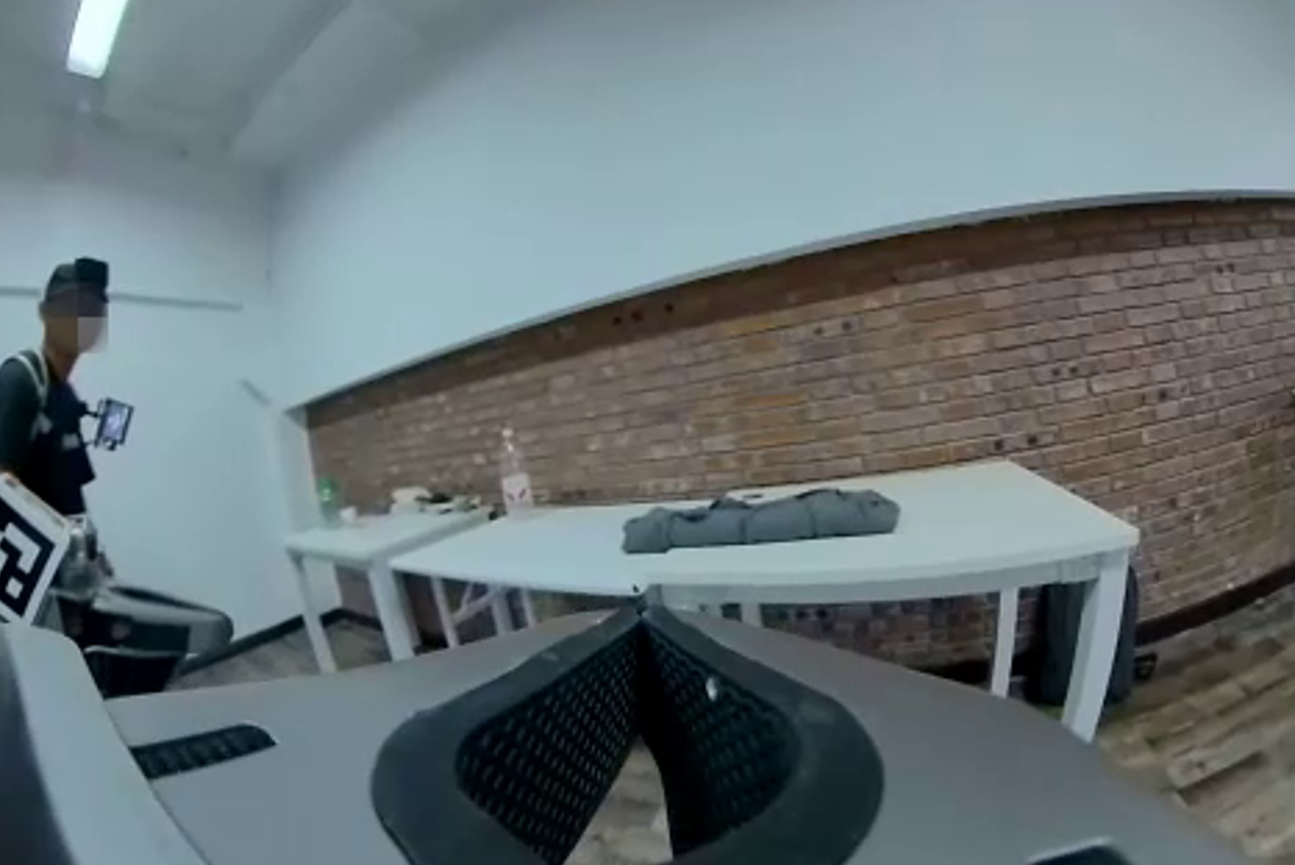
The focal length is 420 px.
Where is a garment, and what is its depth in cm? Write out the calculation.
Pixel: (760, 515)
Opposite edges: (622, 531), (899, 507)
Size in the image = sqrt((899 - 622)^2 + (531 - 507)^2) = 278 px
True size ≈ 54.7 cm
Distance from the camera = focal length * true size / size in the image = 420 * 54.7 / 278 = 82.6 cm
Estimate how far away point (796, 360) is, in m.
1.213
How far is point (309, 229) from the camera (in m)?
2.051
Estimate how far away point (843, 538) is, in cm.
69.2
